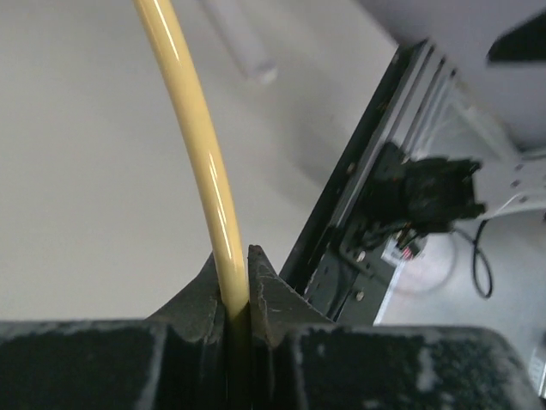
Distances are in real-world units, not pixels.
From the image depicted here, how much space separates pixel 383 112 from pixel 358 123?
60 millimetres

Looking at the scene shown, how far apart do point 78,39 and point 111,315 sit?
29.6 cm

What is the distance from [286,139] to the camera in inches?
19.44

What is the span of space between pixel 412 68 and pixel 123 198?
51.1 centimetres

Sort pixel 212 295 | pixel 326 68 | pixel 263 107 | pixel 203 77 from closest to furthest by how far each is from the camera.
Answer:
pixel 212 295
pixel 203 77
pixel 263 107
pixel 326 68

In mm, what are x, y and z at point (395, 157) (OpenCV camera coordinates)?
(181, -70, 564)

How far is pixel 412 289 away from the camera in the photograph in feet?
1.861

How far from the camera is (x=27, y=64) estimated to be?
0.355m

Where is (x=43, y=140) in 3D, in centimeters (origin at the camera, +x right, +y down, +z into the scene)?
(-23.2, -6.5, 35.4)

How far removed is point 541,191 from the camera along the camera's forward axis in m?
0.389

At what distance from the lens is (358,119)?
55.9 centimetres

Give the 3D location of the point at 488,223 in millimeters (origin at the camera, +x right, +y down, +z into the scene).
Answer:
(376, 33, 673)

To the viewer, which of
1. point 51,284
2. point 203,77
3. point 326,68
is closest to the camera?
point 51,284

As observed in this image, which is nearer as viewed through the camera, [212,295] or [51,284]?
[212,295]

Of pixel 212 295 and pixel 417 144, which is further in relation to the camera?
pixel 417 144

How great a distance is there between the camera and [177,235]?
0.409m

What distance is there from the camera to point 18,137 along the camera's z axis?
34.4cm

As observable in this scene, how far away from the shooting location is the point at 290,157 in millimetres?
494

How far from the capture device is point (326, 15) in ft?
1.810

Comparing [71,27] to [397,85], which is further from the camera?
[397,85]

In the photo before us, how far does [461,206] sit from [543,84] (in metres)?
0.371

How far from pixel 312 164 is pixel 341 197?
66mm

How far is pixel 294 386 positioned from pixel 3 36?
1.494 ft
